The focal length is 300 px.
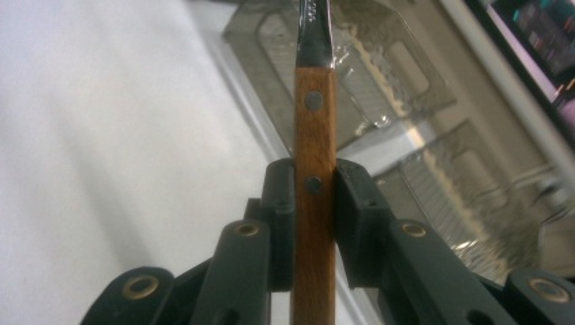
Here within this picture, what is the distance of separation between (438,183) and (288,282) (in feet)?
1.312

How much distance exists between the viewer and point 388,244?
0.069 m

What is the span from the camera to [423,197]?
36.6 cm

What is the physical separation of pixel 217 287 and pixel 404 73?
1.419 feet

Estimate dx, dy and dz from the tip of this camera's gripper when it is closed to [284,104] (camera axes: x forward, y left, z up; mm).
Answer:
(123, 11, 52)

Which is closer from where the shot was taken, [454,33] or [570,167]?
[570,167]

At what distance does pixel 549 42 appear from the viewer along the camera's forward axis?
129.2 centimetres

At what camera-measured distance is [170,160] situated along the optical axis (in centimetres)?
17.9

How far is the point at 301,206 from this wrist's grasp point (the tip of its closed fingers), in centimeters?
2.5

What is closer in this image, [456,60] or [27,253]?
[27,253]

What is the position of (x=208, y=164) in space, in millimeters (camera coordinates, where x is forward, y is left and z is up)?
(195, 52, -1)

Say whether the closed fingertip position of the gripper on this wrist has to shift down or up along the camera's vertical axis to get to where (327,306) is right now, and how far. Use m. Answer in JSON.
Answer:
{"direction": "down", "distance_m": 0.037}

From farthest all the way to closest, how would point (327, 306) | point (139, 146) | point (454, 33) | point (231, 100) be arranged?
point (454, 33), point (231, 100), point (139, 146), point (327, 306)

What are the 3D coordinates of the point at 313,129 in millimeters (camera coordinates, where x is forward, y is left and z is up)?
(94, -9, 11)

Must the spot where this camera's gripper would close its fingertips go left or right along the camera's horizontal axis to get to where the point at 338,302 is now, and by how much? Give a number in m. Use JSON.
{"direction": "right", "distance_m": 0.028}

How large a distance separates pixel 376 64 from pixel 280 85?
0.260 m

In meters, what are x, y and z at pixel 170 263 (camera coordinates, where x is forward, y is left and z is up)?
(0.152, 0.061, -0.052)

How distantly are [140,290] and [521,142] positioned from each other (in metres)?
1.495

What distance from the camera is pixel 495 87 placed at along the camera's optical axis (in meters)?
1.212

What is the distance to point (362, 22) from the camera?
1.338 feet

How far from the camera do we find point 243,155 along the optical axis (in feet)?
0.713

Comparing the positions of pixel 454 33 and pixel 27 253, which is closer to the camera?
pixel 27 253

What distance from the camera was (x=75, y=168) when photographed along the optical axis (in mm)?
145

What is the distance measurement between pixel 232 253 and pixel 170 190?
12.4cm

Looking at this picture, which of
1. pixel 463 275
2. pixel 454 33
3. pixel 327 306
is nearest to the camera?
pixel 463 275

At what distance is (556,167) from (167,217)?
146.2cm

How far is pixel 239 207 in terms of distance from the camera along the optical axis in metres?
0.194
